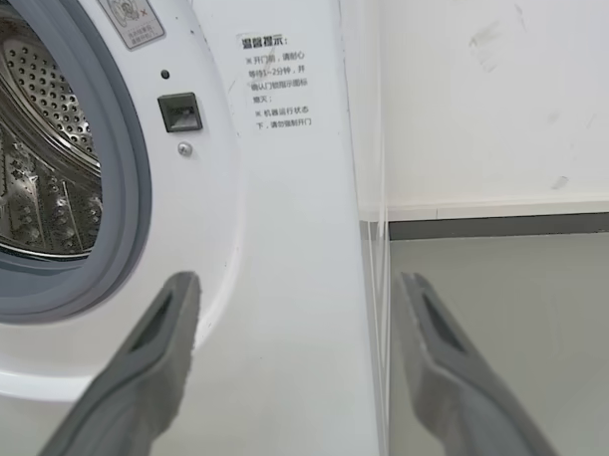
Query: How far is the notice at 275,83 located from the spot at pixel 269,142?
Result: Approx. 3.2 centimetres
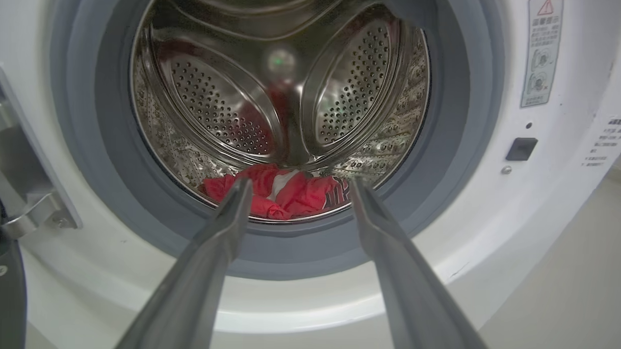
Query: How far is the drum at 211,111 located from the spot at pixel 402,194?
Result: Approx. 47.1 centimetres
